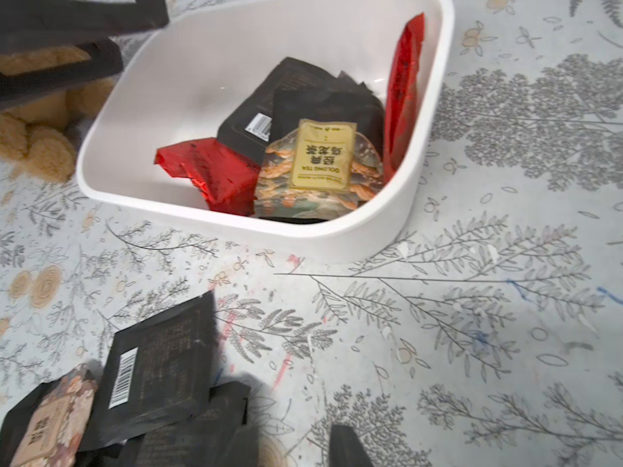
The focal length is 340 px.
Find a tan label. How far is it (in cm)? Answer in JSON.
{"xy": [326, 141], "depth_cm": 21.9}
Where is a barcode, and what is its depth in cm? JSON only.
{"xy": [125, 373], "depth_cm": 22.7}
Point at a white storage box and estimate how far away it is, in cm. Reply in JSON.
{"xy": [336, 25], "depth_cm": 23.3}
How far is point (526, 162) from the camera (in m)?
0.192
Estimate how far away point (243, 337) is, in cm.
21.6
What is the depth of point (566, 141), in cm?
18.8
